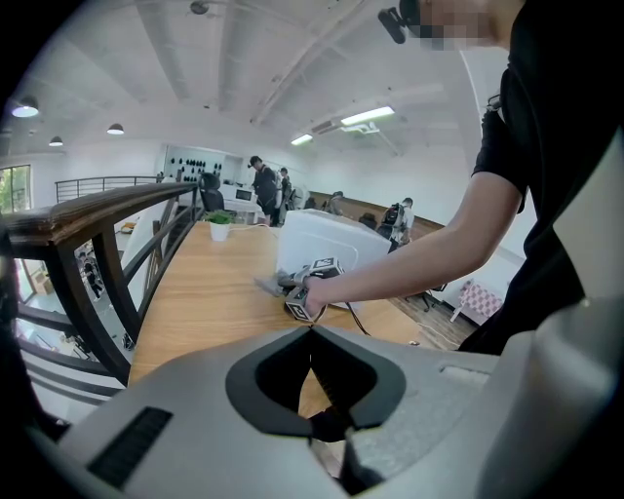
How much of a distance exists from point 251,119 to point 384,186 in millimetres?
5306

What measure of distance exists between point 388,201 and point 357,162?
1684 millimetres

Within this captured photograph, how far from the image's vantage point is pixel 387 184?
326.4 cm

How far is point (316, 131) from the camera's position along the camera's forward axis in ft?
10.498

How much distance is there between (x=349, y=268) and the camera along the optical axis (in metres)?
0.414

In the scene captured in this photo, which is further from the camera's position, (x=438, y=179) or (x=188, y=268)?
(x=438, y=179)

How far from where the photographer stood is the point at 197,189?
1.255m

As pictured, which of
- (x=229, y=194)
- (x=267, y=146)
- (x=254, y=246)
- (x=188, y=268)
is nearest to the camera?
(x=188, y=268)

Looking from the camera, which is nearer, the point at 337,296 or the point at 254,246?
the point at 337,296

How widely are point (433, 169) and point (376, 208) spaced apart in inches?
63.53

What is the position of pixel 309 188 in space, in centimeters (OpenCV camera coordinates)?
(-4.6, -245.8, 561.3)

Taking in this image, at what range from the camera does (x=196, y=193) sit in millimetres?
1272

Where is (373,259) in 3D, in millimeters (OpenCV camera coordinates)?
(178, 27, 397)

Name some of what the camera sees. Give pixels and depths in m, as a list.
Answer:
- cloth (267,286): 0.439 m
- microwave (327,244): 0.404 m

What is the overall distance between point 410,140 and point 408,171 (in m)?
0.758

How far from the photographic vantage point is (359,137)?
351.3cm

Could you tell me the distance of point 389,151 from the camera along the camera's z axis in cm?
315.9

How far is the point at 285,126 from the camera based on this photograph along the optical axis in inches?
166.00
